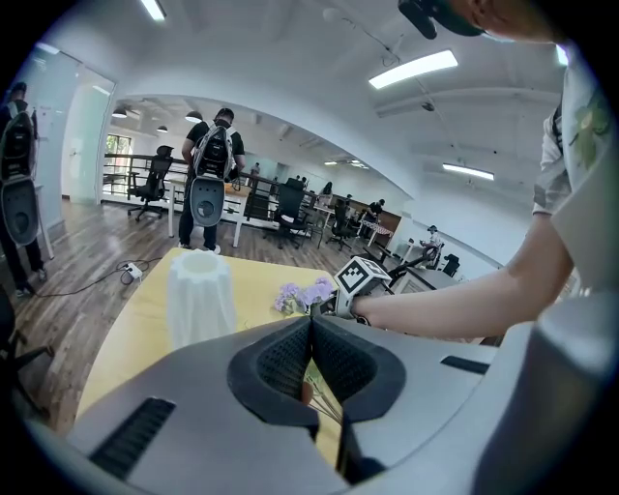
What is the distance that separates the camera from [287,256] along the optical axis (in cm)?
244.9

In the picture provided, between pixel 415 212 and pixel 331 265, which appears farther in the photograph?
pixel 415 212

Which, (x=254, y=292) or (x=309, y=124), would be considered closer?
(x=254, y=292)

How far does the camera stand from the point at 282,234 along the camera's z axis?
10.257 feet

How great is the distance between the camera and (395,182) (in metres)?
4.110

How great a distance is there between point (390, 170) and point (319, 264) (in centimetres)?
370.2

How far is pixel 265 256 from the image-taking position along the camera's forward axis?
7.112 feet

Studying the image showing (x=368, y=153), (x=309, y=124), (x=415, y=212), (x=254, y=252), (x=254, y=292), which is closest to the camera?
(x=254, y=292)

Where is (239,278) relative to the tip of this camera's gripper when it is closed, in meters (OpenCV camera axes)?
(-0.233, 0.056, 0.317)

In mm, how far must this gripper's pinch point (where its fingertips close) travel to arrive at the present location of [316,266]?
2439

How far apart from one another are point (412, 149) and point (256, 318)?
5.917 metres

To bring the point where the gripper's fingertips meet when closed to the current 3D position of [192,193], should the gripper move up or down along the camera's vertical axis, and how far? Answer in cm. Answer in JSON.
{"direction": "up", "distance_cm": 52.4}

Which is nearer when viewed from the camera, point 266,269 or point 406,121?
point 266,269

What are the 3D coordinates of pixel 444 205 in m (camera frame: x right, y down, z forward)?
(4.652, -1.353, 3.965)

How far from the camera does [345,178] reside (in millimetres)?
5766

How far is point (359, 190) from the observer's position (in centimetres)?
581.0

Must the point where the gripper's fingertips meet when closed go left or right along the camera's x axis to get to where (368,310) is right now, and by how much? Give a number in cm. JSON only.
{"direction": "right", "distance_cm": 9.8}

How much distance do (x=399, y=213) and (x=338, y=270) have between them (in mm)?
4456

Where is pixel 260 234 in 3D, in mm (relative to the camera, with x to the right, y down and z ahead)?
(-1012, -196, 2851)

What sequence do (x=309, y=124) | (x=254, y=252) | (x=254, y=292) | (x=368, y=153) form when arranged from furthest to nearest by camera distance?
(x=368, y=153) > (x=309, y=124) > (x=254, y=252) > (x=254, y=292)

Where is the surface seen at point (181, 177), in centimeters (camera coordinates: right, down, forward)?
(-284.4, -146.9, 241.9)

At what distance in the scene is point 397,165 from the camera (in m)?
3.963

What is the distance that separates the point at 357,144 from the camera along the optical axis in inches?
127.53

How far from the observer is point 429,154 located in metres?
3.318

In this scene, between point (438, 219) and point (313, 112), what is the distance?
200.63 inches

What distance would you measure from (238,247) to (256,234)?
73.9 centimetres

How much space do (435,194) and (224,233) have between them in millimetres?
6525
